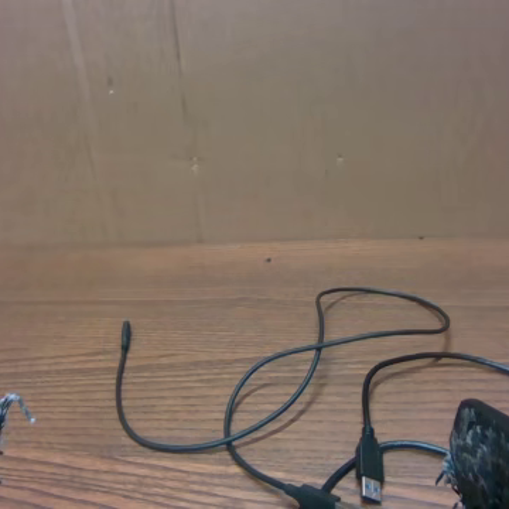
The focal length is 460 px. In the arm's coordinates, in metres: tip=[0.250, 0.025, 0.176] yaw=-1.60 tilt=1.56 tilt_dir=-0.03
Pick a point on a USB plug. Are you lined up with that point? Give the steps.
USB plug: at (371, 474)
Where the gripper would land if lowered straight down: below the image
Gap right in the image ~ 0.068 m
Gap up in the image ~ 0.125 m
Image right, in the arm's axes = (cos(yaw), sin(yaw)) = (cos(-1.60), sin(-1.60)) = (-0.029, -1.000)
Image up, in the arm's axes = (-sin(yaw), cos(yaw)) = (1.000, -0.029)
Move = gap right * image right + gap up * image up = 0.068 * (-0.029, -1.000) + 0.125 * (1.000, -0.029) = (0.123, -0.072) m
Goal = tip + move = (0.250, 0.025) + (0.123, -0.072) = (0.373, -0.047) m
Distance to move = sqrt(0.123**2 + (-0.072)**2) = 0.143 m
Lined up (within 0.02 m)? 0.143 >= 0.02, so no
